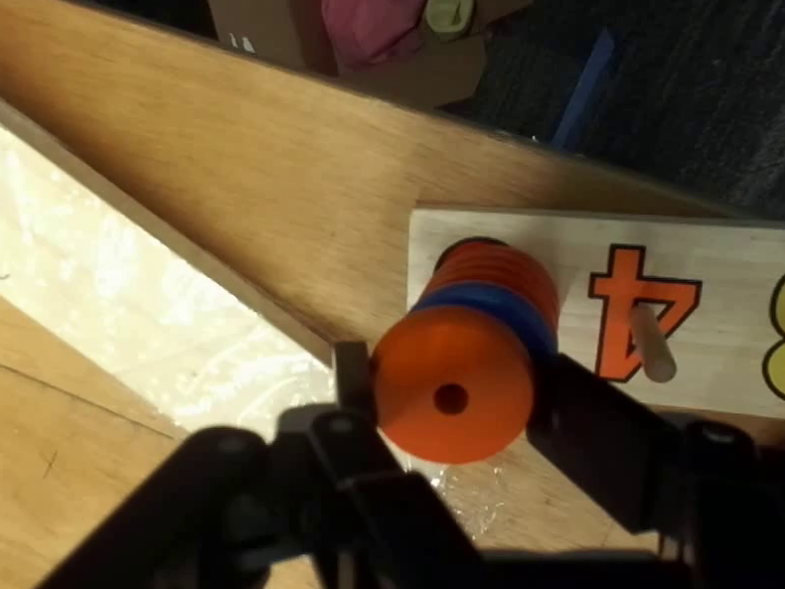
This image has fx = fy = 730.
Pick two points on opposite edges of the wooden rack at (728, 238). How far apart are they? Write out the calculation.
Physical span ~ 5.6 cm
Edges: (677, 409), (690, 218)
Span in the image = sqrt((690 - 677)**2 + (409 - 218)**2) = 191 px
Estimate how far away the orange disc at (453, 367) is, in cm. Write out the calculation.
Physical span ~ 3.5 cm
Edges: (453, 306), (453, 463)
Span in the image = 463 - 306 = 157 px
Depth = focal length * physical span / span in the image = 730 * 3.5 / 157 = 16.3 cm
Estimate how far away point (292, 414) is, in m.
0.143
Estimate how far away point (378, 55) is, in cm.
99.8
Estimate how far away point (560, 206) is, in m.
0.213
